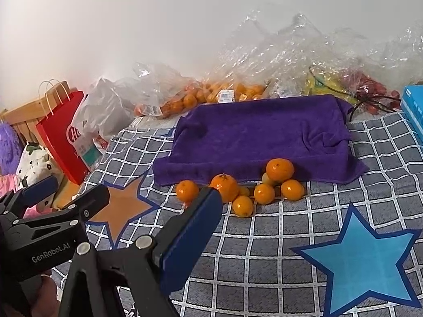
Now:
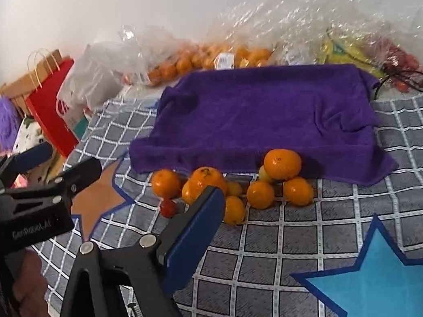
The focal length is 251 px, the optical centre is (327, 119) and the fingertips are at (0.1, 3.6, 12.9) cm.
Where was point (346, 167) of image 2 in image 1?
[327, 171]
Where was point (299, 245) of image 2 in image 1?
[295, 228]
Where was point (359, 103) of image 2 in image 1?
[336, 125]
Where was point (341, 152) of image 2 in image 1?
[323, 161]
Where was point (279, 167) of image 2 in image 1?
[278, 172]
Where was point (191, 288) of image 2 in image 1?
[212, 265]
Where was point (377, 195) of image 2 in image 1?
[352, 189]
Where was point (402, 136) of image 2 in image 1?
[372, 147]
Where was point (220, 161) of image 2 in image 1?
[231, 172]
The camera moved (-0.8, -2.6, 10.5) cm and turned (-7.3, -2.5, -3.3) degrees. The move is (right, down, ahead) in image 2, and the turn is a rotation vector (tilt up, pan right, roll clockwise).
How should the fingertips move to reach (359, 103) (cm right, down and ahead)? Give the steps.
Match in image 1: (336, 125)
Lens distortion: small
Without the rotation = (336, 125) rotated by (7.3, 2.5, 3.3) degrees = (348, 94)
Disparity in x = 348 - 359 = -11 px
Pixels from centre = 348 - 327 = 21 px
Depth = (focal length × move right - pixels from centre × move ahead) / disparity = (251 × (-0.8) - 21 × 10.5) / (-11) = (-200.8 - 220.5) / (-11) = -421.3 / (-11) = 38.3 cm
Right of the camera = (x - centre x) × depth / focal length = (359 - 327) × 38.3 / 251 = 4.9 cm
Down from the camera = (y - centre y) × depth / focal length = (103 - 119) × 38.3 / 251 = -2.4 cm
From the fingertips = (right, down, depth) - fingertips = (4.9, -2.4, 38.3) - (0.1, 3.6, 12.9) = (4.8, -6.0, 25.4) cm
Between the fingers? no
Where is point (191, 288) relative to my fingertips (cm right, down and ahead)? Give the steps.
Match in image 1: (212, 265)
Lens distortion: too large to triangulate
Depth by eye ≈ 18.6 cm
Right of the camera ≈ -14.0 cm
Down from the camera ≈ 17.5 cm
From the fingertips = (right, down, depth) - fingertips = (-14.0, 17.5, 18.6) - (0.1, 3.6, 12.9) = (-14.1, 13.9, 5.7) cm
Between the fingers? no
